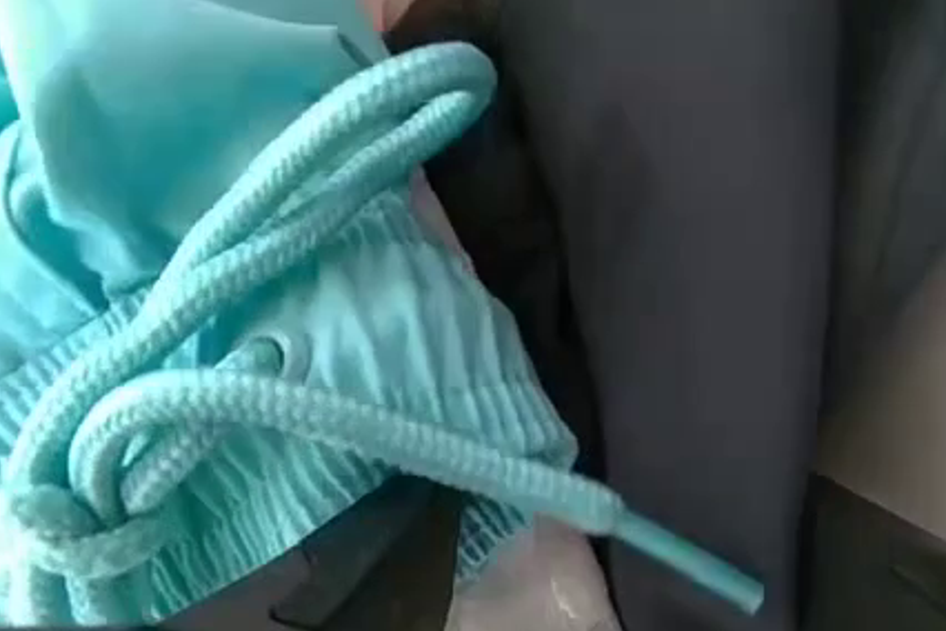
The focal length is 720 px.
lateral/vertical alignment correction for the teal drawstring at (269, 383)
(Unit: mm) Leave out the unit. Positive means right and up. -42, +24
